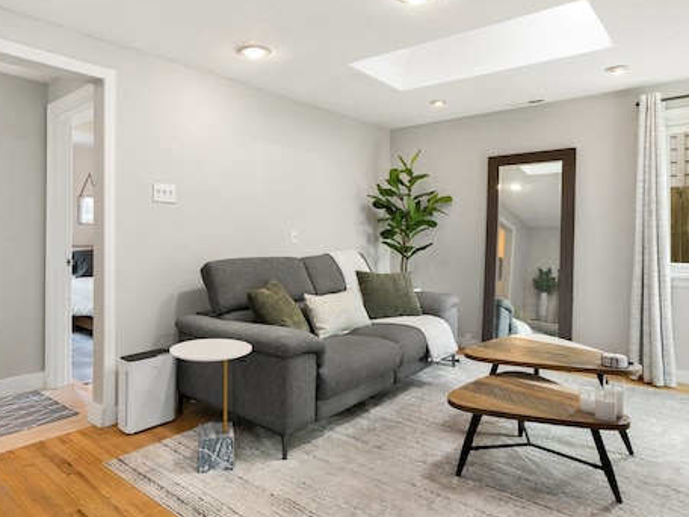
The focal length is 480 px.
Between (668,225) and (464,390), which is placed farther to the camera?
(668,225)

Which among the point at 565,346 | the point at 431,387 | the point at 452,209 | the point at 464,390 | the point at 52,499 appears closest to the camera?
the point at 52,499

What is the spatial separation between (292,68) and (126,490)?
9.19 feet

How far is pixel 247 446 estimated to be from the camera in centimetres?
257

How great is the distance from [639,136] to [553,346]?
80.3 inches

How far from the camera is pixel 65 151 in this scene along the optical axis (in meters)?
3.49

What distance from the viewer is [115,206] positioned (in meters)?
2.80

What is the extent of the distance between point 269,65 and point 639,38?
2.30m

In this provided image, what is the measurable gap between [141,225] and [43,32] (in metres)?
1.20

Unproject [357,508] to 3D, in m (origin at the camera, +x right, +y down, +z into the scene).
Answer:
(0.05, 1.05, 2.05)

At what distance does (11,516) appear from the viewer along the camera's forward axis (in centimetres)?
185

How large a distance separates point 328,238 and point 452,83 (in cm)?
172

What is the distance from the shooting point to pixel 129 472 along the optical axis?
7.35 feet

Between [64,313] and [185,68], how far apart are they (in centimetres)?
206

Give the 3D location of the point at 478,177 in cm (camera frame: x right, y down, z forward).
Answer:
(131, -81, 495)

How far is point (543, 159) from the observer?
14.9 feet

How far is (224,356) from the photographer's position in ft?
7.52

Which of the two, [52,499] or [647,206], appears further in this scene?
[647,206]

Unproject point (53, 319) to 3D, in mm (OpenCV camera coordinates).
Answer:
(-2216, 467, 3442)

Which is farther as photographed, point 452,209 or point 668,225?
point 452,209

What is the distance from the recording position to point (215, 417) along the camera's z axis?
303 centimetres

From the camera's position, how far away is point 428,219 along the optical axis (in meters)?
5.10

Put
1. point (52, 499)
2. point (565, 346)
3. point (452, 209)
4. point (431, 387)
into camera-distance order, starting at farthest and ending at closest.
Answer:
point (452, 209) → point (431, 387) → point (565, 346) → point (52, 499)
